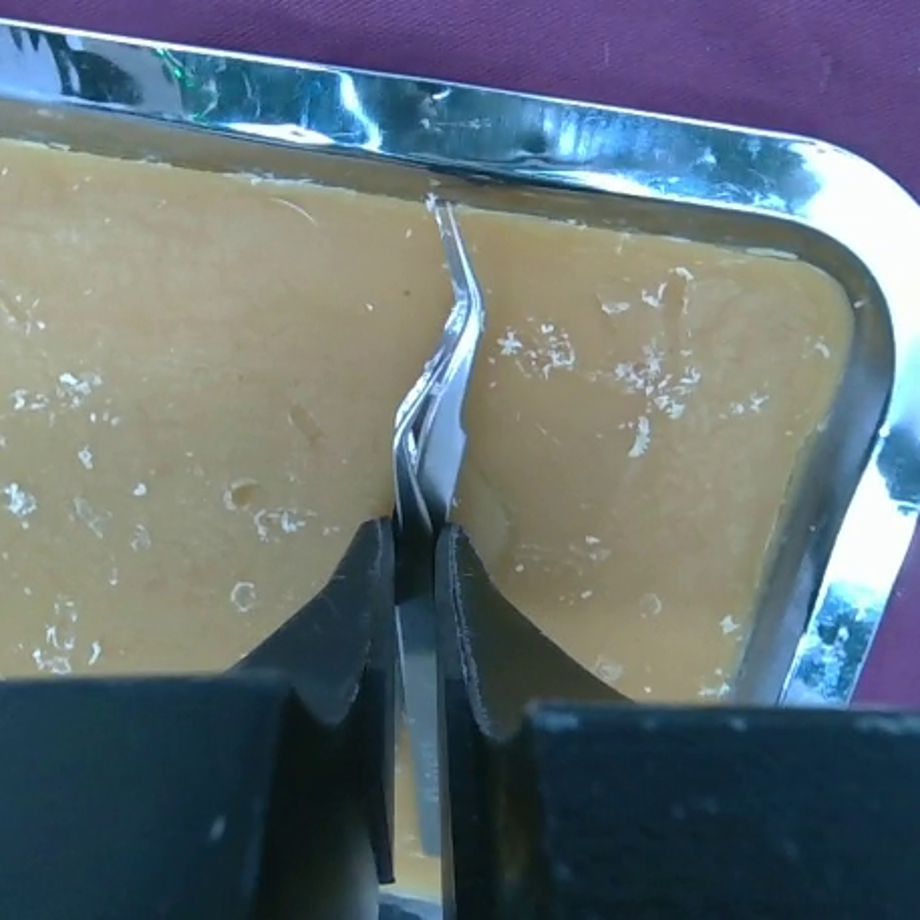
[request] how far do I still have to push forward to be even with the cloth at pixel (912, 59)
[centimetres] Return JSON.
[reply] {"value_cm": 4.4}
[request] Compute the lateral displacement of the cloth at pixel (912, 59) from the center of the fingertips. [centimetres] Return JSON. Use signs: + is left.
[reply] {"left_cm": -7.8}
